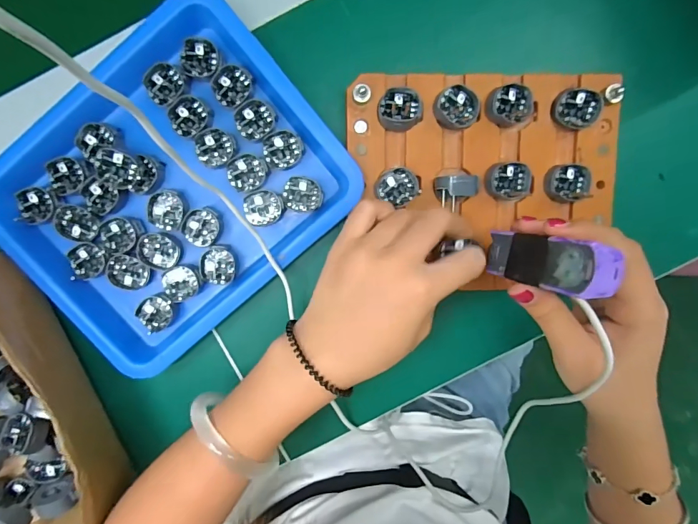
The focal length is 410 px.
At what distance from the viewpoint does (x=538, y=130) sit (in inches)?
11.32

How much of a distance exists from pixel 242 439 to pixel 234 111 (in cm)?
21.2

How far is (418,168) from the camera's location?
11.36 inches

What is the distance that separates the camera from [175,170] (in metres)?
0.29

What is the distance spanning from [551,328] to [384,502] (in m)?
0.17

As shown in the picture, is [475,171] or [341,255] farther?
[475,171]

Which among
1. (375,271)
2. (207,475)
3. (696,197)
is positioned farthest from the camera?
(696,197)

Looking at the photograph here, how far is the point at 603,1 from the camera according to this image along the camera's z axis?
0.31m

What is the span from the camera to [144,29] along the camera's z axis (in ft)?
0.85

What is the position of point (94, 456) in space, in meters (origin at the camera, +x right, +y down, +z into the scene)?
(-0.172, 0.131, 0.271)

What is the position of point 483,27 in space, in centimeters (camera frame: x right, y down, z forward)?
(10.5, -18.3, 32.2)

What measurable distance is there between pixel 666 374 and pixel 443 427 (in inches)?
44.12

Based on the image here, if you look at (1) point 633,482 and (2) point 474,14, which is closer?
(1) point 633,482

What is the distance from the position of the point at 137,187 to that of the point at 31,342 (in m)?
0.12

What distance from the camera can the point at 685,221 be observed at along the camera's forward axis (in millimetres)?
310

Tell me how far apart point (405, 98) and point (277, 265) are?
14.2cm

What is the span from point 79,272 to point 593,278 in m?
0.32

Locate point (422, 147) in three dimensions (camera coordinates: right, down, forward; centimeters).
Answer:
(5.1, -8.0, 28.6)

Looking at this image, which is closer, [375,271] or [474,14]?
[375,271]

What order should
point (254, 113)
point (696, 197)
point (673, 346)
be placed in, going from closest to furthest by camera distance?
point (254, 113) < point (696, 197) < point (673, 346)

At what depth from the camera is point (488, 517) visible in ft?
1.07

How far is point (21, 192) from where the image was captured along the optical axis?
0.28 metres

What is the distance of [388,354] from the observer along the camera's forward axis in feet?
0.76
